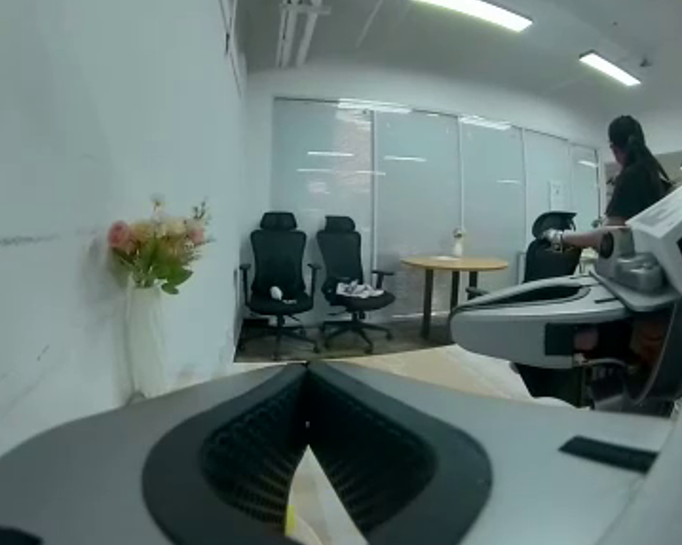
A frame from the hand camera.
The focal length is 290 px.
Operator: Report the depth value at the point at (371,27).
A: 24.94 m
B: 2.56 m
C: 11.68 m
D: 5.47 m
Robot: B
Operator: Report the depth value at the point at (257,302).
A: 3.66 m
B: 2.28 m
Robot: B
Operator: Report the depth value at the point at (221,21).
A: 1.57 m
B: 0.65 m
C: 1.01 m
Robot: C
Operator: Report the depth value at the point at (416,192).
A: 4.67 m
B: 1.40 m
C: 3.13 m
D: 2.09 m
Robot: C
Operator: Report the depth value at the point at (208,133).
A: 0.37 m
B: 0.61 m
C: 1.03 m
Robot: C
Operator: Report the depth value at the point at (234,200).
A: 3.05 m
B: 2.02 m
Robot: B
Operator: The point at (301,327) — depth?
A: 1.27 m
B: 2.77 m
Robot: B
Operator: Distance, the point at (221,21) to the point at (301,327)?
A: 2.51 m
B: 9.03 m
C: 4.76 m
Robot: A
